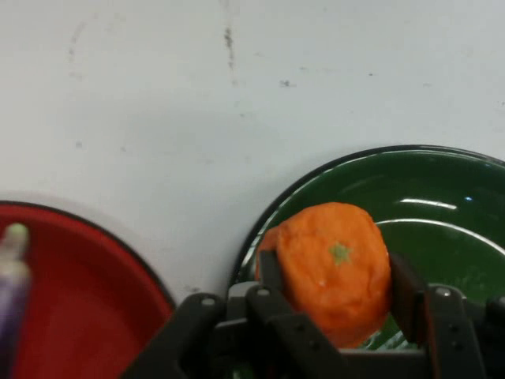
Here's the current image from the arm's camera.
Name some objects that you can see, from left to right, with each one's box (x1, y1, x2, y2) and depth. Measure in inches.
red plate: [0, 202, 173, 379], 10.3 in
purple eggplant: [0, 224, 31, 379], 9.6 in
green plate: [230, 145, 505, 349], 11.2 in

